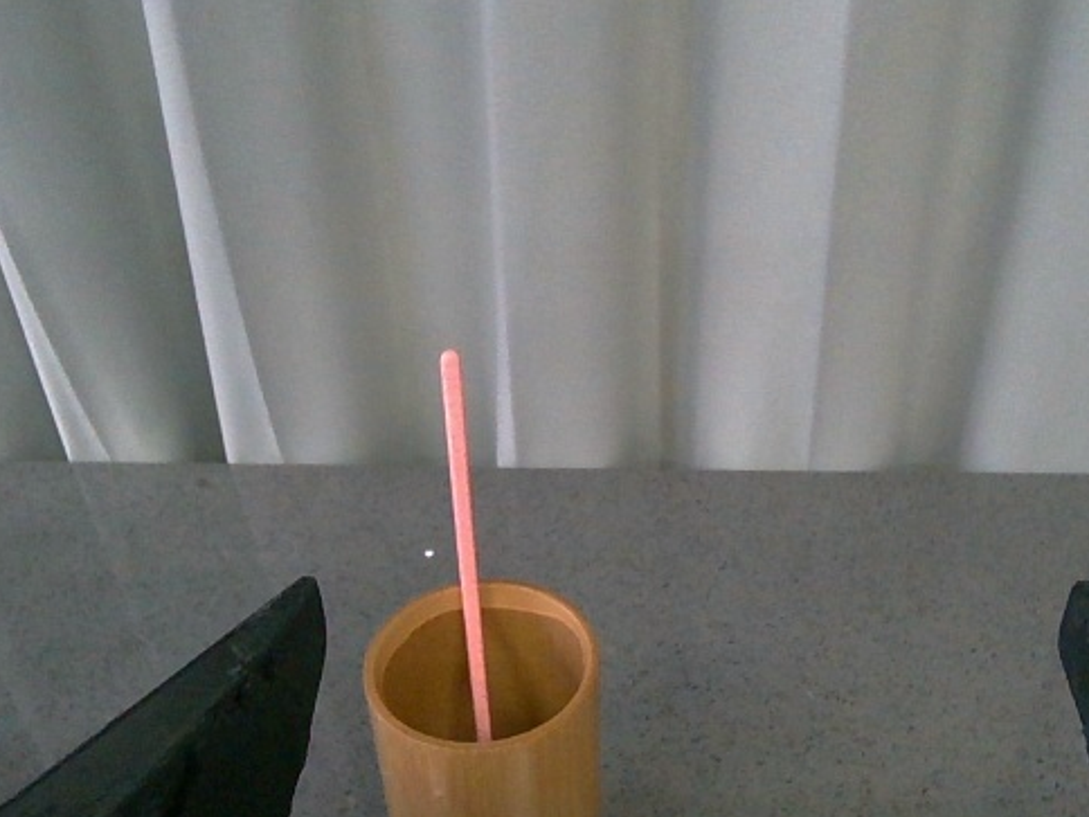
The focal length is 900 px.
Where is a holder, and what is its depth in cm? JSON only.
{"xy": [484, 809], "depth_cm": 29.2}
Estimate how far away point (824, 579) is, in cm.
54.1
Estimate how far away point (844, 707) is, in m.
0.453
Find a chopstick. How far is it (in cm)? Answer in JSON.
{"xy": [462, 530], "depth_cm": 33.4}
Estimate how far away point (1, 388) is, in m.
0.657
